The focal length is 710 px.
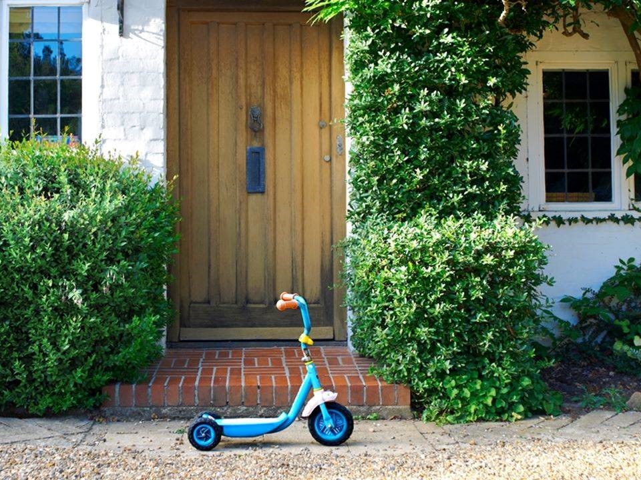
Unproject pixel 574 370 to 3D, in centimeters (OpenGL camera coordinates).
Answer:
(177, -91, -504)

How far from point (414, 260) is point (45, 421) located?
2.20 m

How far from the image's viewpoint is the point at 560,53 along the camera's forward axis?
5.60 m

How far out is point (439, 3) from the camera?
14.5ft

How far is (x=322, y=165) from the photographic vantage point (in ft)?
16.8

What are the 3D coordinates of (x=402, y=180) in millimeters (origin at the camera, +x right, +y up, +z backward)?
(518, 376, -4508)

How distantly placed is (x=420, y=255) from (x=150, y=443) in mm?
1732

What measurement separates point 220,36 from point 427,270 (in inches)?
94.5

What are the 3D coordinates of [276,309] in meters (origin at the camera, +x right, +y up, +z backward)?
(-0.32, -0.50, -5.10)

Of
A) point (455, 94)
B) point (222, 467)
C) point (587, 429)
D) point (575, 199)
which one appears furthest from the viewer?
point (575, 199)

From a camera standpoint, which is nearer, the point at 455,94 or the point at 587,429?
the point at 587,429

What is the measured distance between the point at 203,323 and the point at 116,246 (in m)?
1.32

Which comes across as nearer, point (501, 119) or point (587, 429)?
point (587, 429)

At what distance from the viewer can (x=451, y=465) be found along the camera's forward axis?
3.23 meters

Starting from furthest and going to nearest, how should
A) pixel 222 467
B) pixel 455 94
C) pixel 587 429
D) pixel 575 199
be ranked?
pixel 575 199, pixel 455 94, pixel 587 429, pixel 222 467

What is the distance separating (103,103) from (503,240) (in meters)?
2.74

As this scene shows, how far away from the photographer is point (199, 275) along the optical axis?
5064 millimetres

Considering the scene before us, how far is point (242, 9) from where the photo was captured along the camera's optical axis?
5070 mm

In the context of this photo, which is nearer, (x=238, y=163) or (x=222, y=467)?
(x=222, y=467)

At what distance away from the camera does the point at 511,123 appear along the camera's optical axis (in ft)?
15.1

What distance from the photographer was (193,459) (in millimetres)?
3237

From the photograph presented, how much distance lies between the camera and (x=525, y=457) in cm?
335

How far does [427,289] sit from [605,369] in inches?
74.6
